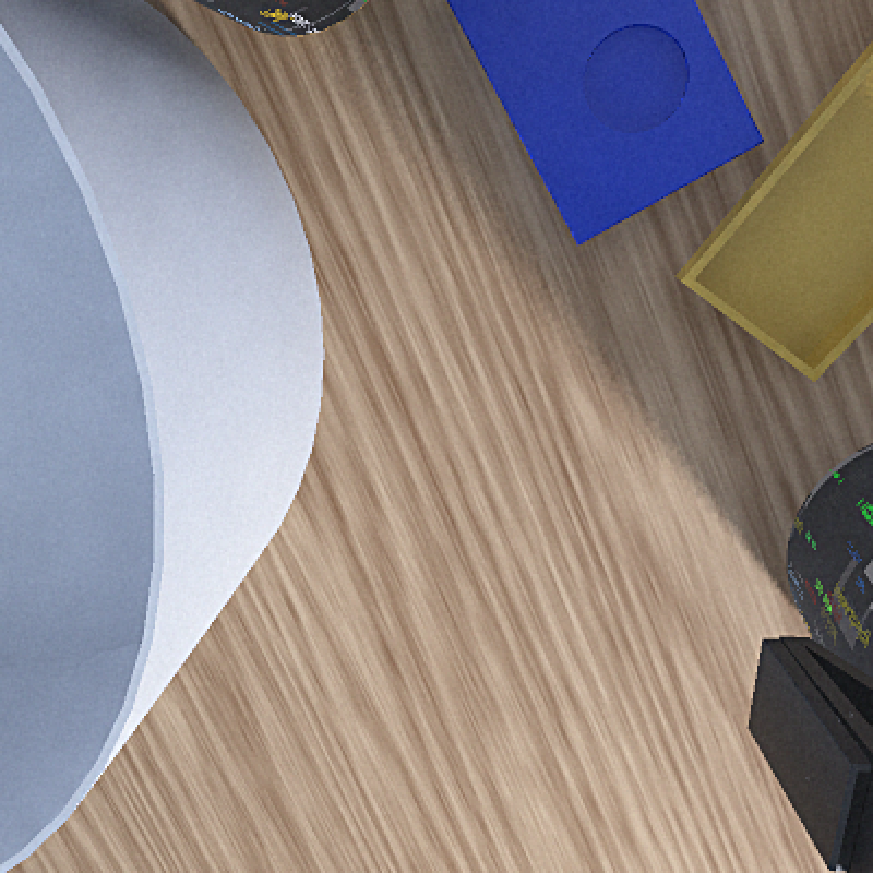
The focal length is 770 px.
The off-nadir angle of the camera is 20°.
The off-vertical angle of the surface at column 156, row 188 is 3°.
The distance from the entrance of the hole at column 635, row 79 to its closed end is 0.3 centimeters.
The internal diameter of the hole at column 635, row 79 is 2.6 centimeters.
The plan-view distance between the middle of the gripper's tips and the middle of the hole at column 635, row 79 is 9.6 centimeters.
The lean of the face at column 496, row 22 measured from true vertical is 90°.
